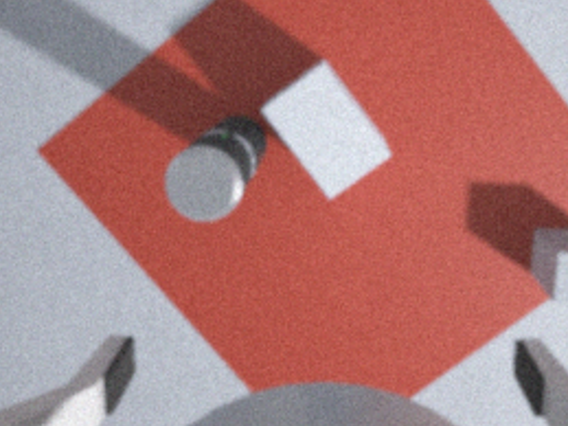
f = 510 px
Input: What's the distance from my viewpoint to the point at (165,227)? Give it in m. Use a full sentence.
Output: The camera sees the point at (165,227) at a depth of 0.520m.
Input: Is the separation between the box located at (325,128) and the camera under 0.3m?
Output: no
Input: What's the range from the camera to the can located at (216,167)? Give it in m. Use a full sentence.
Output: The can located at (216,167) appears at a camera distance of 0.352m.
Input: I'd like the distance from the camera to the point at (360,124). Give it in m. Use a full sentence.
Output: Along the camera's viewing axis, the point at (360,124) is 0.399m out.
